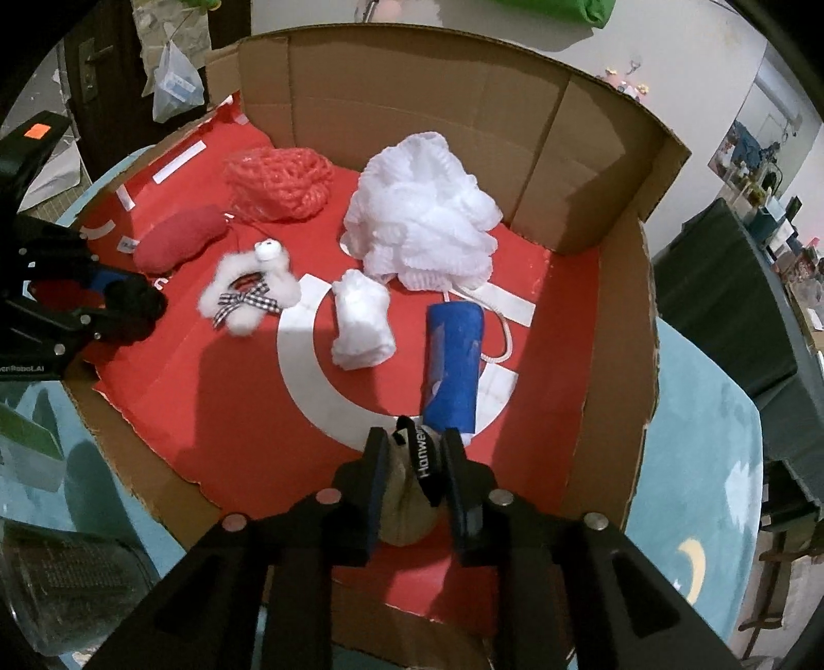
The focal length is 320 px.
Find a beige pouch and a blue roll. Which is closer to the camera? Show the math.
Beige pouch: pixel (405, 505), depth ≈ 10.7 cm
Blue roll: pixel (453, 361), depth ≈ 15.0 cm
Comparison: 10.7 < 15.0
Closer: beige pouch
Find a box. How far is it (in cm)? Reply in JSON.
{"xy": [412, 88], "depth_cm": 15.8}
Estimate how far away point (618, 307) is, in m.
0.135
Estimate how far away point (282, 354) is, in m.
0.155
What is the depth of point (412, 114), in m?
0.176
